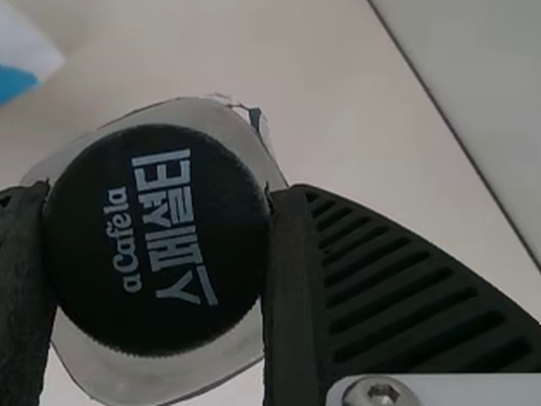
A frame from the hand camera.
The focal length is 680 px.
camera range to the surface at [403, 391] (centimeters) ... 6.7
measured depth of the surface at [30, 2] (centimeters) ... 32.3
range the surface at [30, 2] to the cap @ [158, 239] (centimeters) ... 26.0
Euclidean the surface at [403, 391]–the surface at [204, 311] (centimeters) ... 4.9
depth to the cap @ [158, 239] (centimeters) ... 10.8
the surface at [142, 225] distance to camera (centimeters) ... 10.7
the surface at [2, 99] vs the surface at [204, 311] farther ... surface at [2, 99]
